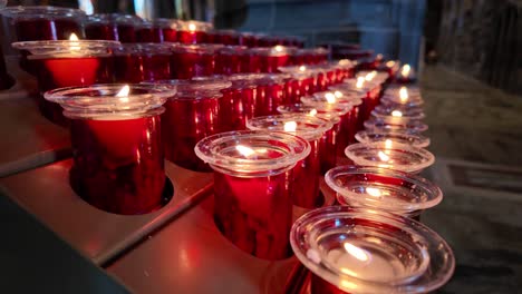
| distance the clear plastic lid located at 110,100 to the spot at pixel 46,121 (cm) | 9 |
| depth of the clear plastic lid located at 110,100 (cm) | 24 |
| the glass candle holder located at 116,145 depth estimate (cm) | 24 |
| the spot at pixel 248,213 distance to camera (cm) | 25 |
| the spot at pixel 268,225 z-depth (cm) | 26 |
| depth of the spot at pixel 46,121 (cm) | 29 |
